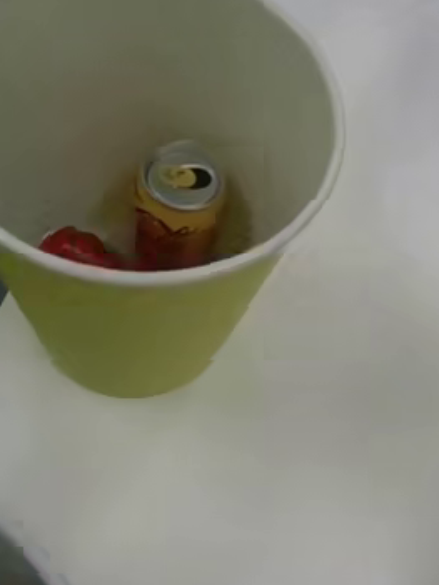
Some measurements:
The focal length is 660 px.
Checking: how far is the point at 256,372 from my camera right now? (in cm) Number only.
52.5
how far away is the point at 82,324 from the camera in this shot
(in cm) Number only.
34.4
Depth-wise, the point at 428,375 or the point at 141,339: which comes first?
point at 141,339
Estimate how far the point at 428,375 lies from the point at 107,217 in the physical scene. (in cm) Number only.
29.4
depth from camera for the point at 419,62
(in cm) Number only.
73.0
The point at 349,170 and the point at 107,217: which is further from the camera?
point at 349,170
